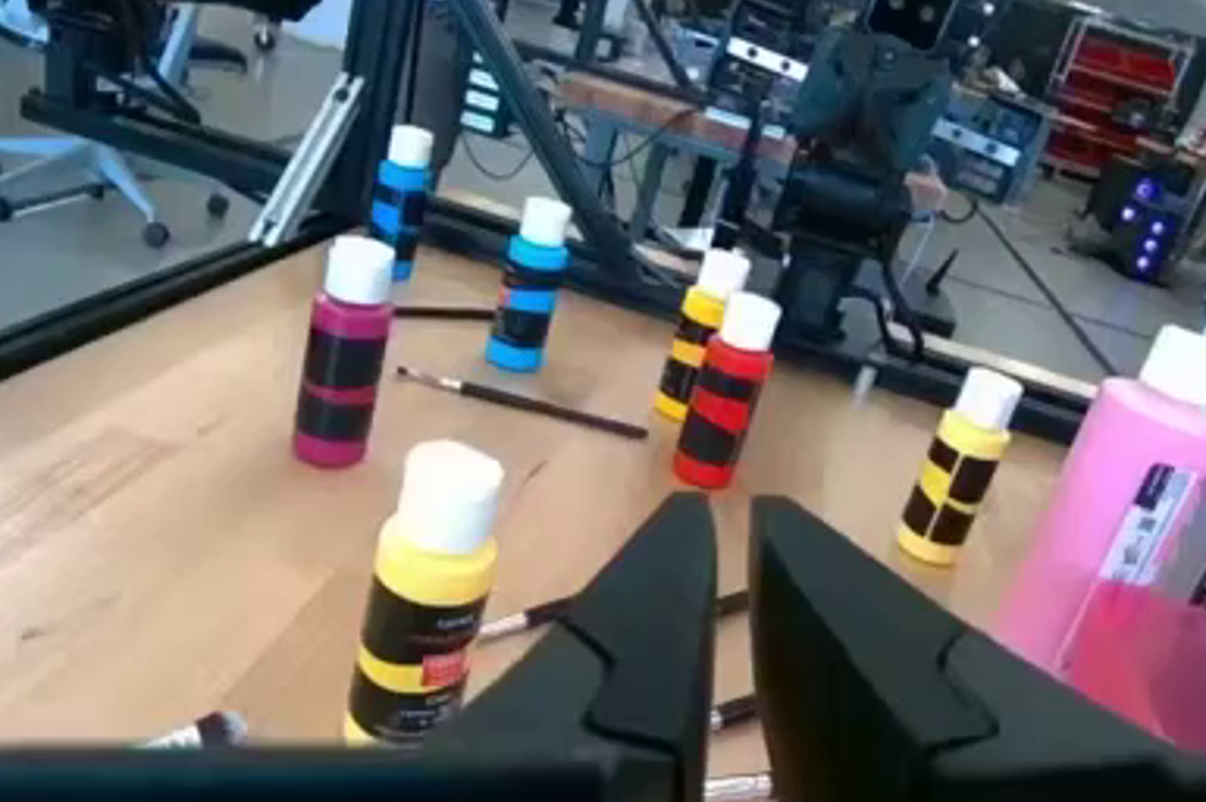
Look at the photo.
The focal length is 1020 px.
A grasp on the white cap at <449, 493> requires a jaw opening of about 2.6 centimeters.
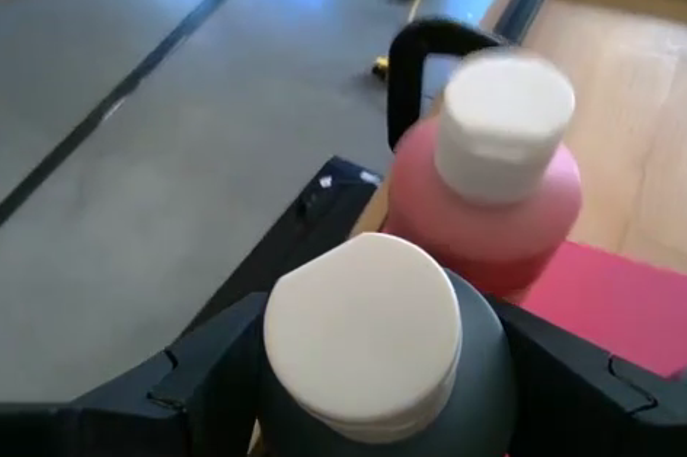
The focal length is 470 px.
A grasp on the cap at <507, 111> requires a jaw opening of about 2.7 centimeters.
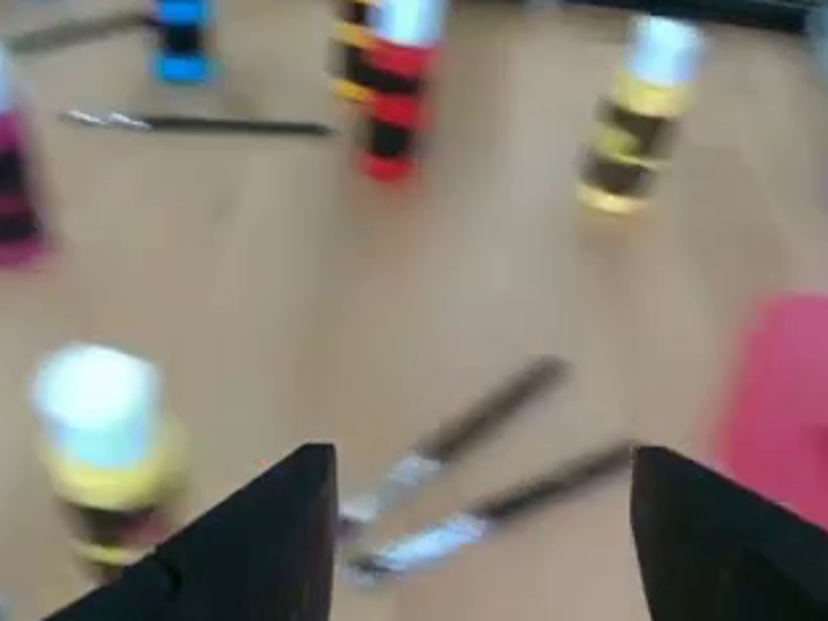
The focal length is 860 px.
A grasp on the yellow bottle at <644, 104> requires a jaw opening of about 3.4 centimeters.
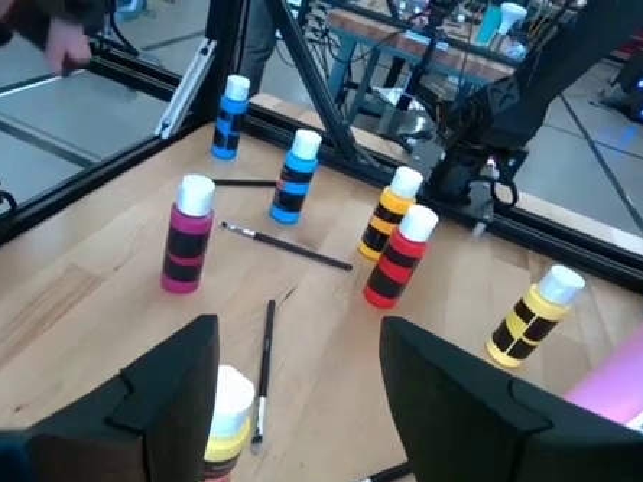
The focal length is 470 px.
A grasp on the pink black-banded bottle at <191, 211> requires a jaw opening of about 3.2 centimeters.
